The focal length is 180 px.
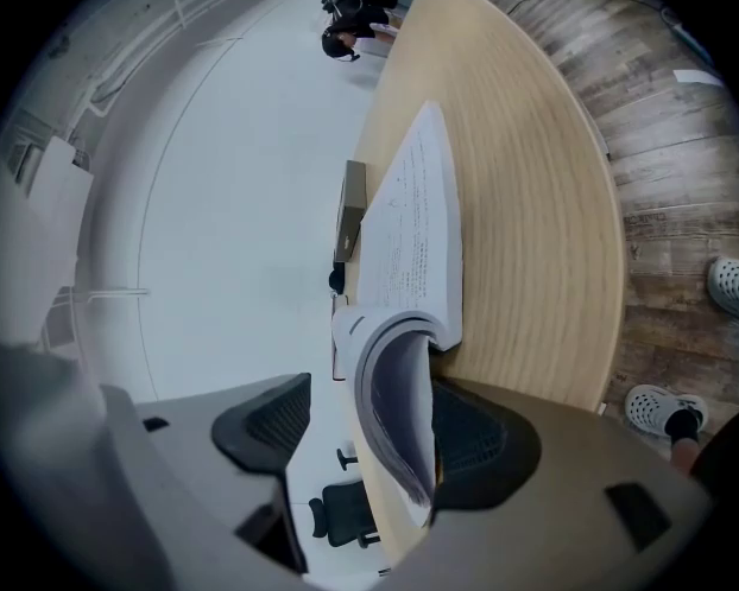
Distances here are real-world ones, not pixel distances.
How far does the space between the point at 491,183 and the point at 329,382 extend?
115.4cm

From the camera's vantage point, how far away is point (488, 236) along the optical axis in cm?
7.5

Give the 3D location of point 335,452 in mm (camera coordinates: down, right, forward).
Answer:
(1142, -248, 1052)

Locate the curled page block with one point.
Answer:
[397, 398]

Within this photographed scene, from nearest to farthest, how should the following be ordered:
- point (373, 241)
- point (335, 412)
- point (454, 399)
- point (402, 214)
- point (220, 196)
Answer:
1. point (454, 399)
2. point (402, 214)
3. point (373, 241)
4. point (220, 196)
5. point (335, 412)

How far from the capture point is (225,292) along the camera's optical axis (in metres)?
0.838

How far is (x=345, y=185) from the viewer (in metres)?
0.380

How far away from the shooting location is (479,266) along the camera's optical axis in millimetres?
82

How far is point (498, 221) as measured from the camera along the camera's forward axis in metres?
0.069

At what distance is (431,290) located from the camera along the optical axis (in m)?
0.100

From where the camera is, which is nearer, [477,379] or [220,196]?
[477,379]

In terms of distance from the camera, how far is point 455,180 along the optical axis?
0.314 ft

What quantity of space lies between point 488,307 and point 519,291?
0.018 m

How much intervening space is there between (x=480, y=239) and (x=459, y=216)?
0.90 inches

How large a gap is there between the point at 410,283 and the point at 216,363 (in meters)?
1.243

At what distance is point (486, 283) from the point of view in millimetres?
77

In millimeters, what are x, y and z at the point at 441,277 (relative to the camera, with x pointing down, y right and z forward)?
(-10, 41, 98)

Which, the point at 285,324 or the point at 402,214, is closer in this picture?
the point at 402,214
